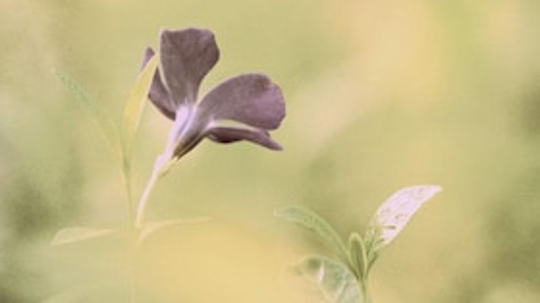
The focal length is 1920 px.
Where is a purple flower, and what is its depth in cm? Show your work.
Pixel: (218, 105)
Edge pixels: (147, 51), (278, 145)
Size in the image = √((278 - 147)² + (145 - 51)²) = 161 px
Physical size ≈ 3.0 cm
Distance = focal length × physical size / size in the image = 1920 × 3.0 / 161 = 35.8 cm
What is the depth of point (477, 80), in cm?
35.6
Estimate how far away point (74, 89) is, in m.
0.343
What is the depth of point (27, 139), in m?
0.356
